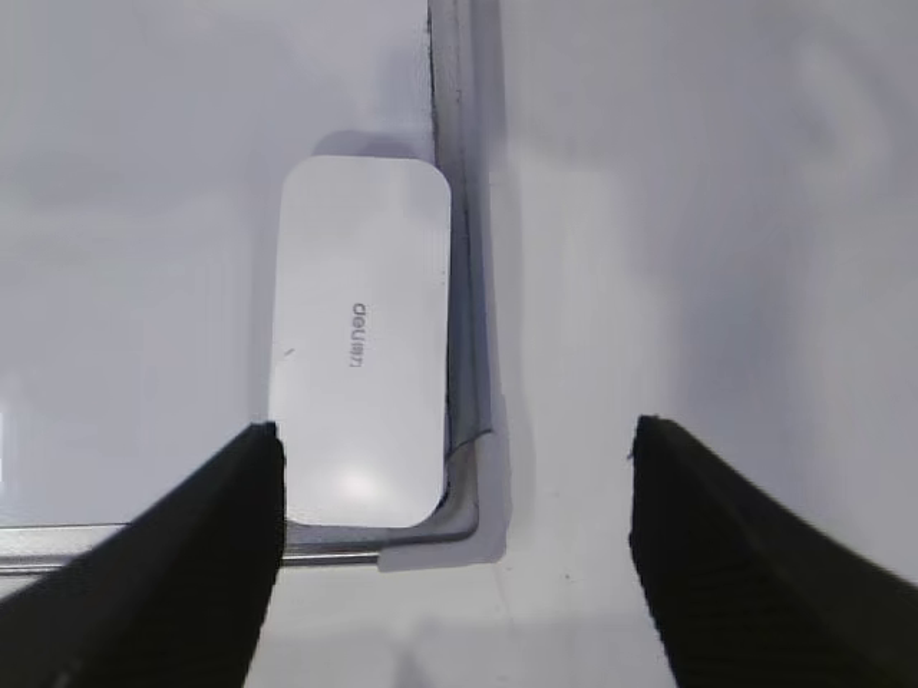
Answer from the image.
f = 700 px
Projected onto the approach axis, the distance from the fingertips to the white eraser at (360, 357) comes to 12.2 cm.
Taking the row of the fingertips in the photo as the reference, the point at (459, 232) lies above it.
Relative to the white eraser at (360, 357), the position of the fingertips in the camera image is lower.
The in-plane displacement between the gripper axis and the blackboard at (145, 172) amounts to 12.1 cm to the left and 0.9 cm up.
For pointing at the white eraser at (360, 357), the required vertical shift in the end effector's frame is down.
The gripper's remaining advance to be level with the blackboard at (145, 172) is 18.7 cm.
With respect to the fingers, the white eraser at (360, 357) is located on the left.
